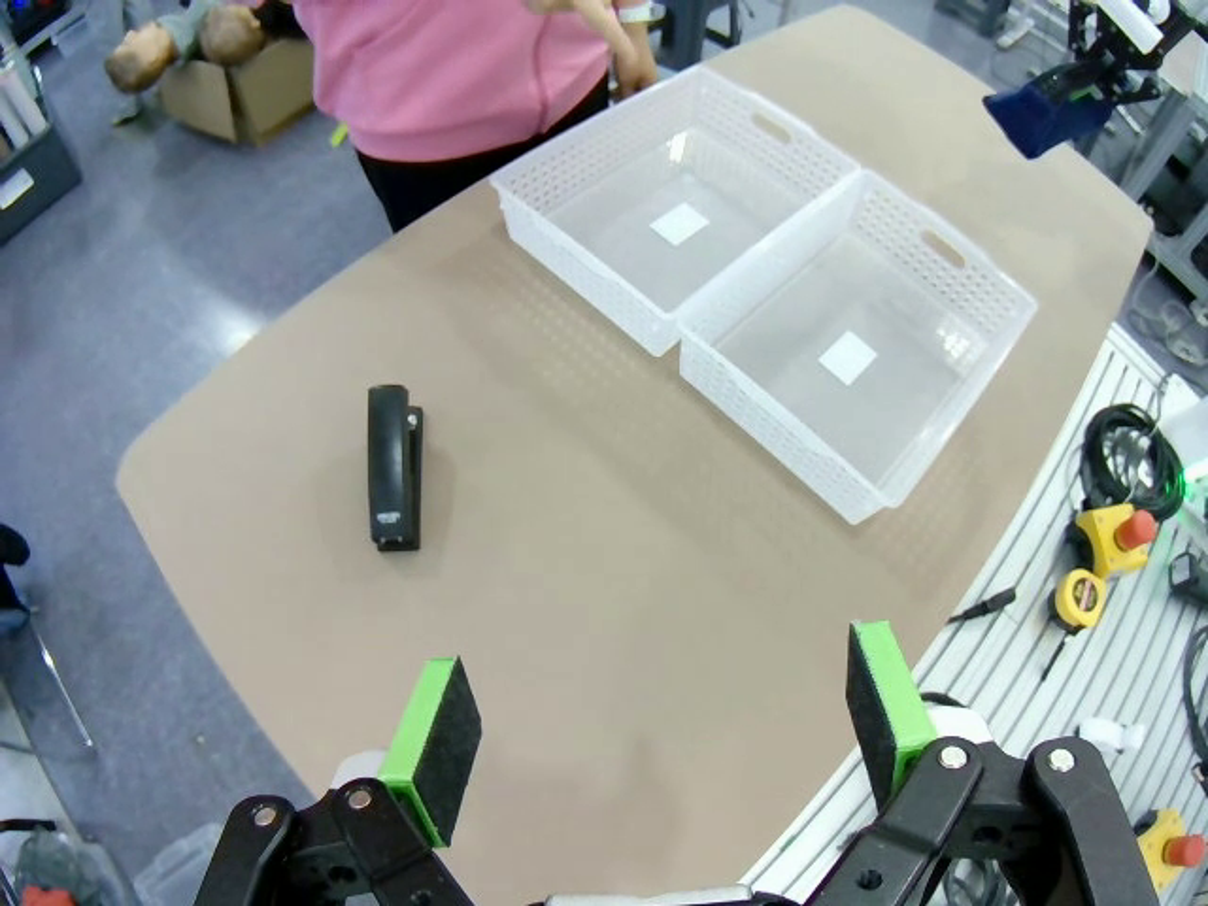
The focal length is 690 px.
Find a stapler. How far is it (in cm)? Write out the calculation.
Position in the image: (391, 469)
Edge pixels: (394, 385), (394, 550)
Apparent size = 550 − 385 = 165 px
Real size ≈ 11.9 cm
Depth = focal length × real size / apparent size = 690 × 11.9 / 165 = 49.8 cm
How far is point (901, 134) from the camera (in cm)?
73.8
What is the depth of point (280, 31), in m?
1.687
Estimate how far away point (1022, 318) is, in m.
0.533
